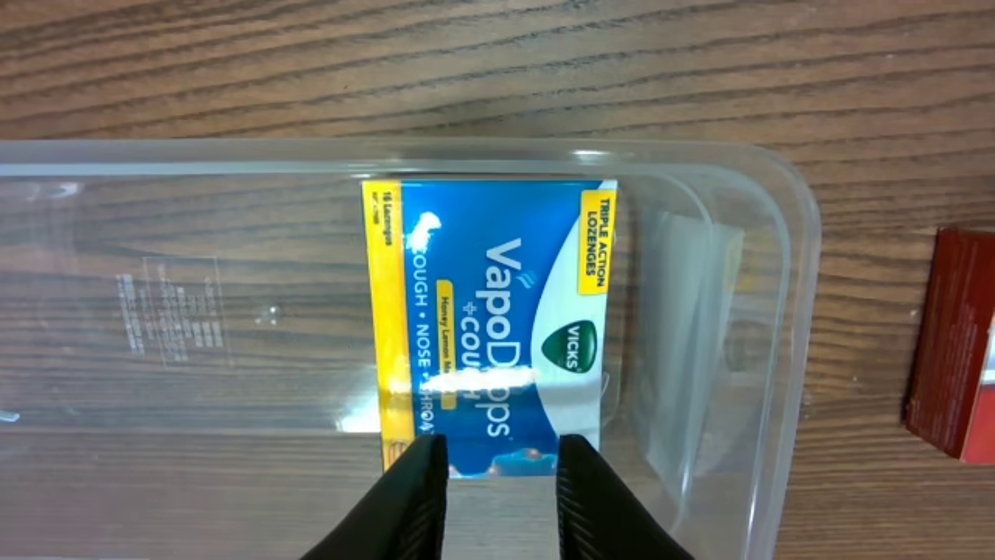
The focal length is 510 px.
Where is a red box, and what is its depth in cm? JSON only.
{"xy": [950, 343], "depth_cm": 19.1}
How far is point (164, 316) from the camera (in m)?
0.209
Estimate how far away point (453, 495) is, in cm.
23.0
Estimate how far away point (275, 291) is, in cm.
20.5
